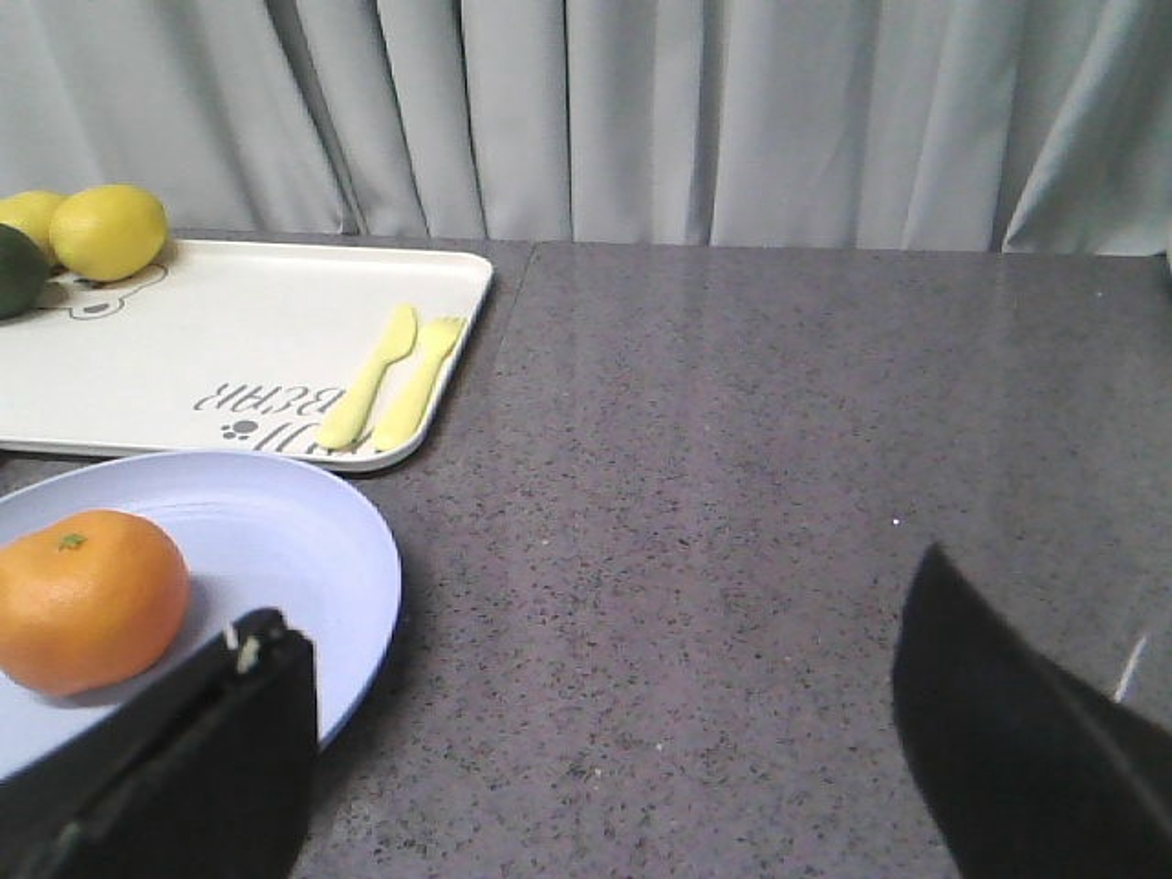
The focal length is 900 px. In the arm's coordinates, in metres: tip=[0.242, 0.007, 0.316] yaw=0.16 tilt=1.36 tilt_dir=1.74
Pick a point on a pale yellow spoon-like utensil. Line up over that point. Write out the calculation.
Pale yellow spoon-like utensil: pixel (343, 422)
Going straight down, the gripper lands: below the picture
Offset right in the picture ≈ -0.147 m
Offset up in the picture ≈ 0.349 m
Picture right, in the arm's axes = (cos(yaw), sin(yaw)) = (cos(0.16), sin(0.16)) = (0.987, 0.159)
Picture up, in the arm's axes = (-sin(yaw), cos(yaw)) = (-0.159, 0.987)
Move = offset right × picture right + offset up × picture up = -0.147 × (0.987, 0.159) + 0.349 × (-0.159, 0.987) = (-0.201, 0.321) m
Goal = tip + move = (0.242, 0.007) + (-0.201, 0.321) = (0.041, 0.328) m
Length of the move = √((-0.201)² + 0.321²) = 0.379 m
Already lined up (within 0.02 m)? 0.379 ≥ 0.02, so no
